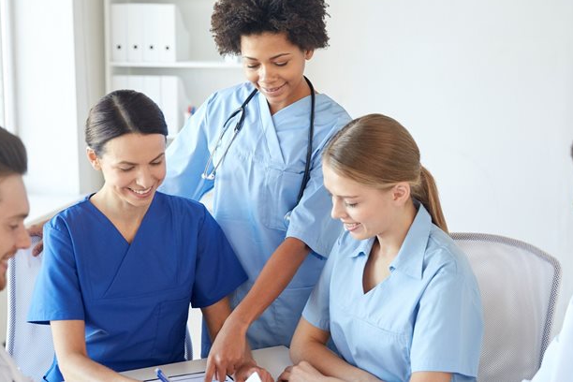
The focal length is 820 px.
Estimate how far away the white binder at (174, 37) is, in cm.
370.7
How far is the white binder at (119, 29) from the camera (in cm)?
376.6
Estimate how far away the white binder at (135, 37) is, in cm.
375.2
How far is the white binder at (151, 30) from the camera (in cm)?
373.2
